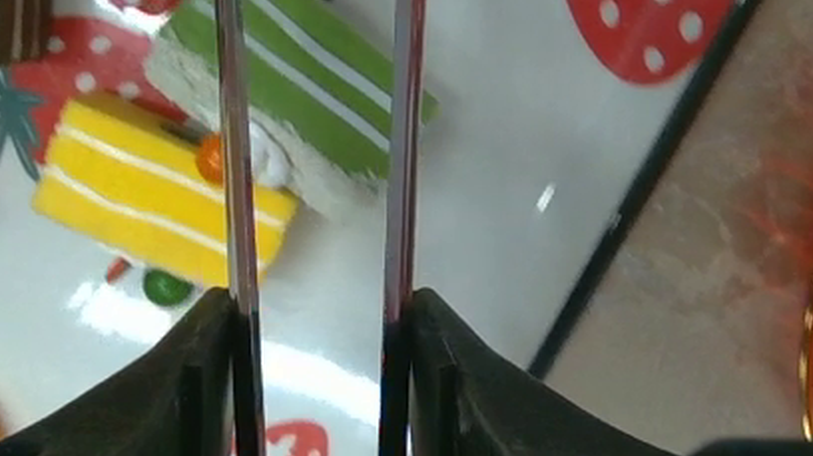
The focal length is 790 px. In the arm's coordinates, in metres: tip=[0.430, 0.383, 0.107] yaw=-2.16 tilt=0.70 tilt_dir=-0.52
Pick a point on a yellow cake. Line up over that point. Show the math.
Yellow cake: at (122, 180)
Spot straight below the gripper: (339, 222)
Offset right in the image: about -0.054 m
Offset up in the image: about 0.016 m
Image right, in the arm's axes = (cos(yaw), sin(yaw)) = (cos(-2.16), sin(-2.16)) = (-0.556, -0.831)
Image up, in the arm's axes = (-sin(yaw), cos(yaw)) = (0.831, -0.556)
Move = offset right * image right + offset up * image up = -0.054 * (-0.556, -0.831) + 0.016 * (0.831, -0.556) = (0.043, 0.036) m
New position = tip + move = (0.430, 0.383) + (0.043, 0.036) = (0.473, 0.419) m
Distance to move = sqrt(0.043^2 + 0.036^2) = 0.056 m
Lined up before moving (within 0.02 m)? 0.056 >= 0.02, so no
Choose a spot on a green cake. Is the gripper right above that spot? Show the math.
Green cake: at (321, 82)
Spot straight below the gripper: (339, 222)
Offset right in the image: about -0.002 m
Offset up in the image: about 0.041 m
Image right, in the arm's axes = (cos(yaw), sin(yaw)) = (cos(-2.16), sin(-2.16)) = (-0.556, -0.831)
Image up, in the arm's axes = (-sin(yaw), cos(yaw)) = (0.831, -0.556)
Move = offset right * image right + offset up * image up = -0.002 * (-0.556, -0.831) + 0.041 * (0.831, -0.556) = (0.035, -0.021) m
New position = tip + move = (0.430, 0.383) + (0.035, -0.021) = (0.465, 0.362) m
Distance to move = sqrt(0.035^2 + (-0.021)^2) = 0.041 m
Lined up (within 0.02 m)? 0.041 >= 0.02, so no
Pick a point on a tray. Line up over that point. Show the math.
Tray: at (560, 122)
Spot straight below the gripper: (339, 222)
Offset right in the image: about 0.062 m
Offset up in the image: about 0.029 m
Image right, in the arm's axes = (cos(yaw), sin(yaw)) = (cos(-2.16), sin(-2.16)) = (-0.556, -0.831)
Image up, in the arm's axes = (-sin(yaw), cos(yaw)) = (0.831, -0.556)
Move = offset right * image right + offset up * image up = 0.062 * (-0.556, -0.831) + 0.029 * (0.831, -0.556) = (-0.010, -0.068) m
New position = tip + move = (0.430, 0.383) + (-0.010, -0.068) = (0.420, 0.315) m
Distance to move = sqrt((-0.010)^2 + (-0.068)^2) = 0.069 m
Lined up before moving (within 0.02 m)? 0.069 >= 0.02, so no
